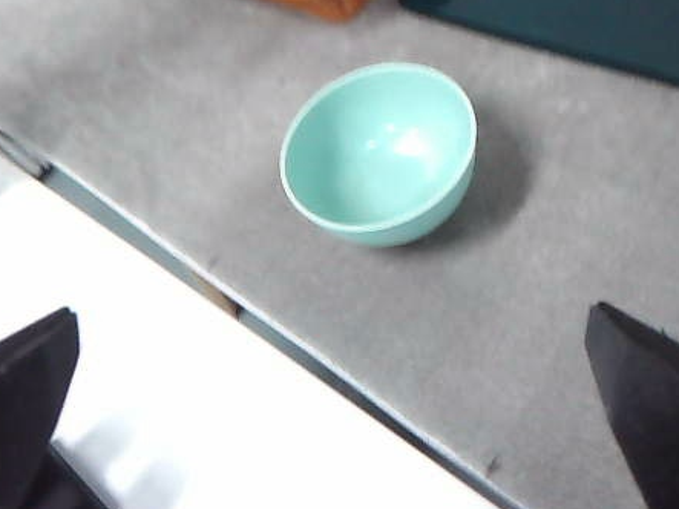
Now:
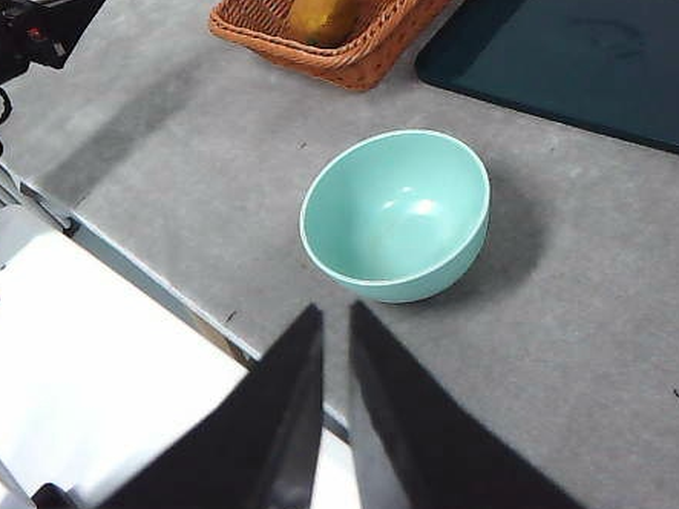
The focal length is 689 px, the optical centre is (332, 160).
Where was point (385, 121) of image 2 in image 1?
[366, 54]
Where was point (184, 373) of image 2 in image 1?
[168, 319]
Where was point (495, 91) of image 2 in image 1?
[481, 20]
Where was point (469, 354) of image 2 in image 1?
[455, 296]
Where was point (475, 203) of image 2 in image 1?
[462, 141]
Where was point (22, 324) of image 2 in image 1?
[0, 272]
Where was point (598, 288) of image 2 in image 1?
[586, 227]
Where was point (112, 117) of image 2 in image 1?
[81, 53]
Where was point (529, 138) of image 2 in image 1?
[516, 70]
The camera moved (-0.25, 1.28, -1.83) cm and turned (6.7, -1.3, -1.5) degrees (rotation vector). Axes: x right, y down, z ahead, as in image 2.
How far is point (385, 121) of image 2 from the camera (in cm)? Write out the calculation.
Match in image 1: (366, 54)
Lens distortion: small
With the camera's turn undone = (366, 54) rotated by (-6.7, 1.3, 1.5) degrees = (383, 136)
Parallax in y = 136 - 121 = 15 px
Pixels from centre = 136 - 160 = -24 px
Depth = (focal length * move down - pixels from centre * move ahead) / parallax = (689 * 1.28 - (-24) * (-1.83)) / 15 = (881.92 - 43.92) / 15 = 838 / 15 = 55.9 cm
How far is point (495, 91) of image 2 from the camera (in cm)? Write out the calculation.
Match in image 1: (481, 20)
Lens distortion: small
With the camera's turn undone = (481, 20) rotated by (-6.7, 1.3, 1.5) degrees = (497, 106)
Parallax in y = 106 - 91 = 15 px
Pixels from centre = 106 - 160 = -54 px
Depth = (focal length * move down - pixels from centre * move ahead) / parallax = (689 * 1.28 - (-54) * (-1.83)) / 15 = (881.92 - 98.82) / 15 = 783.1 / 15 = 52.2 cm
